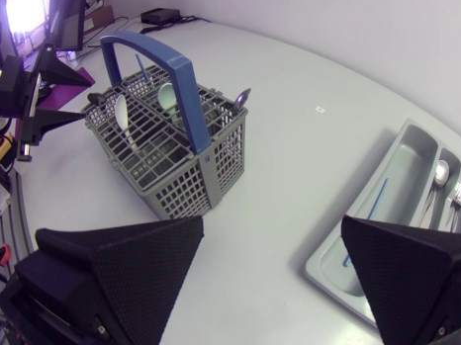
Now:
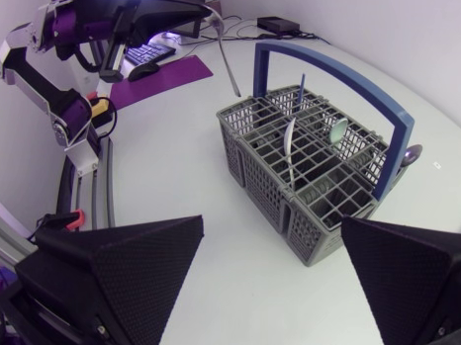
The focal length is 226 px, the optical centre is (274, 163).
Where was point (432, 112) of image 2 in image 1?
[317, 60]
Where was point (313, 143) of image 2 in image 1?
[146, 115]
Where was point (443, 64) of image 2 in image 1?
[321, 12]
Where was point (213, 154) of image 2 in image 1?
[93, 158]
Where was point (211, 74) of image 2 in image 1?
[93, 82]
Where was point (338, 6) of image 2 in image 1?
out of view
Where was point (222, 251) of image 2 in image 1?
hidden
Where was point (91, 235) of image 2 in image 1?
on the gripper
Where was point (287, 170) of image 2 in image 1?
[120, 151]
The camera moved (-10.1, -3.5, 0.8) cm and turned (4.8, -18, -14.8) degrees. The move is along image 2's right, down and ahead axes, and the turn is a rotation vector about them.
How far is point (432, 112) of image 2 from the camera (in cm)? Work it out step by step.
In image 1: (317, 60)
Lens distortion: too large to triangulate
Depth by eye ≈ 55.2 cm
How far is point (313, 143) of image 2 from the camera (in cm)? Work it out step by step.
In image 1: (146, 115)
Lens distortion: too large to triangulate
Depth by eye ≈ 25.6 cm
